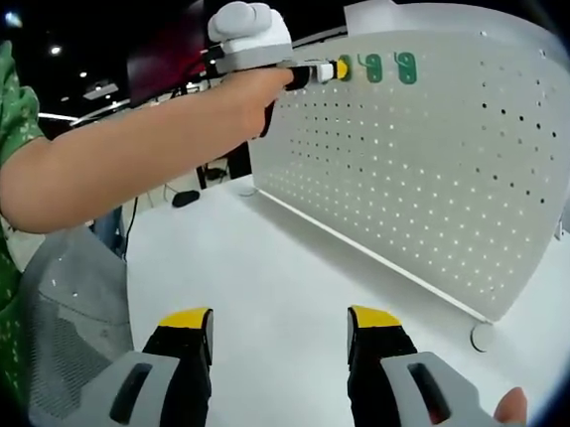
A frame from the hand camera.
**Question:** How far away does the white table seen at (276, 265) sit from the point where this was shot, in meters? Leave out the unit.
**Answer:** 0.366

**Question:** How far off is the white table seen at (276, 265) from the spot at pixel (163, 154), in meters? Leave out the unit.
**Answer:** 0.281

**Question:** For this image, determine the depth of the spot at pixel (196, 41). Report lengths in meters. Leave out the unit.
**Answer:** 0.513

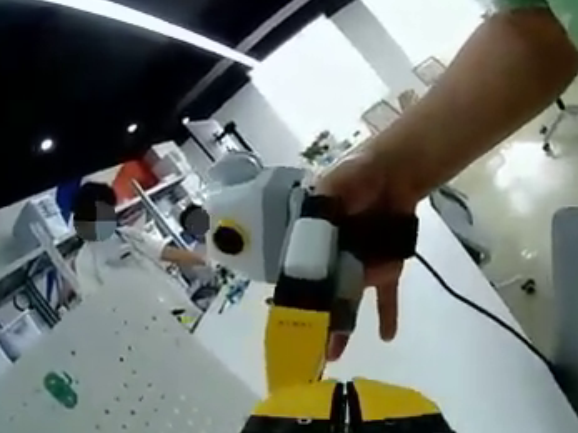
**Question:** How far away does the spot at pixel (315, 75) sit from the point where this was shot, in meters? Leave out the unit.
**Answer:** 5.422

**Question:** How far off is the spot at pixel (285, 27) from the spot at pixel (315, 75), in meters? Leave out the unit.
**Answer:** 0.975

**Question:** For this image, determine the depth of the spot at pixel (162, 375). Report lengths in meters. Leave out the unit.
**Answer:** 0.442

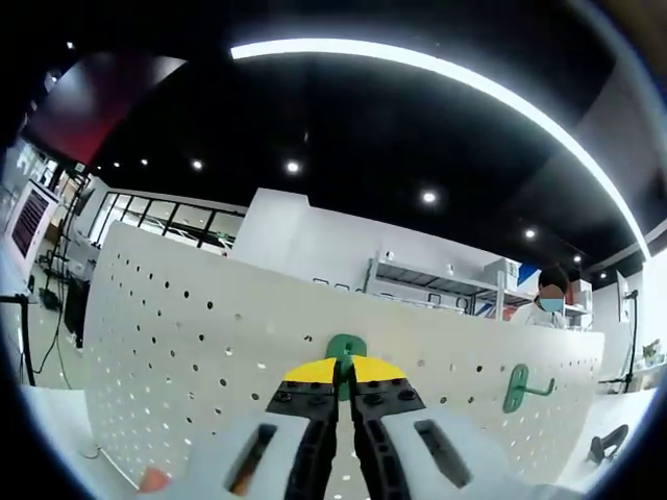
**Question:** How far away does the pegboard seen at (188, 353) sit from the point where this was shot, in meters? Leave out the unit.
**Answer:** 0.126

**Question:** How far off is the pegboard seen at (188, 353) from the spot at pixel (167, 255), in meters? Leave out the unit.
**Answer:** 0.087

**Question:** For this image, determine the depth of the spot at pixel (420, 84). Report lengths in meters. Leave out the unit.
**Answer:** 1.364

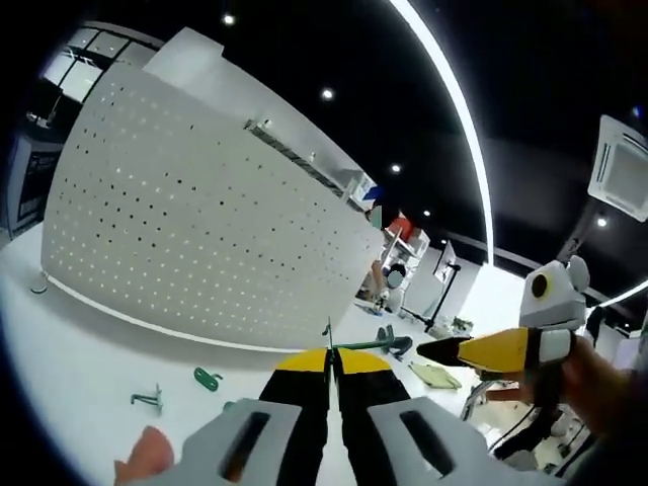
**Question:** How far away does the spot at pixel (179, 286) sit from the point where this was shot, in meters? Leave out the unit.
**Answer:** 0.284

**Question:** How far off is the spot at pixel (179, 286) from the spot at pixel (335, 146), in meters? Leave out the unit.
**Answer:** 3.380

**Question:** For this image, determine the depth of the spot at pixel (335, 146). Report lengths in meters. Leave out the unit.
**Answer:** 3.183

